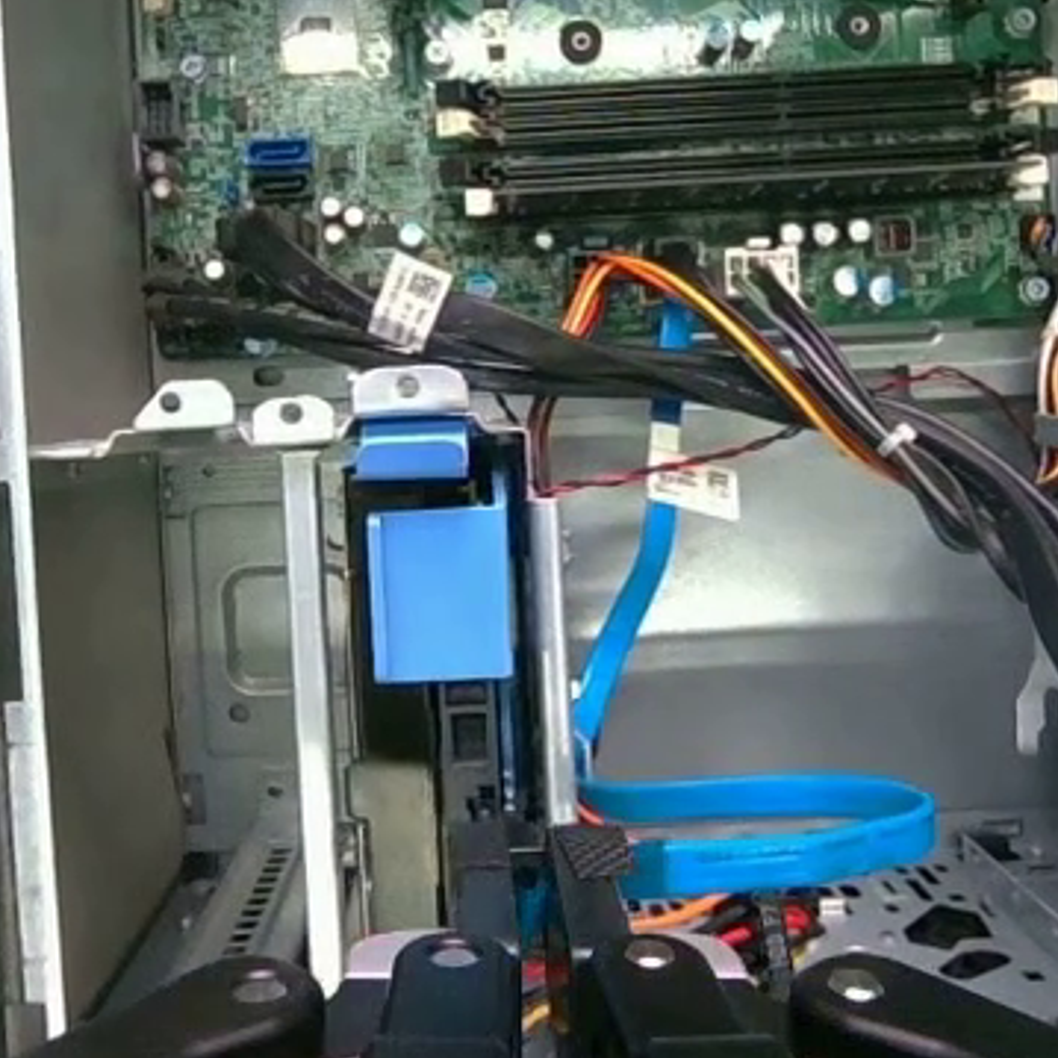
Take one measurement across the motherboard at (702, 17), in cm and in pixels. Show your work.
True size ~ 24.5 cm
Opposite edges: (139, 17), (1044, 17)
Apparent size = 1044 - 139 = 905 px
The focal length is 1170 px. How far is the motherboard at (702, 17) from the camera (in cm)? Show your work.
Depth = focal length * true size / apparent size = 1170 * 24.5 / 905 = 31.7 cm
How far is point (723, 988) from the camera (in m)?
0.108
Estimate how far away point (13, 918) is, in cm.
17.0
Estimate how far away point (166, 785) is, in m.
0.315
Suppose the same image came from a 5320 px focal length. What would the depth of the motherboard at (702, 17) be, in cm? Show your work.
Depth = focal length * true size / apparent size = 5320 * 24.5 / 905 = 144.0 cm
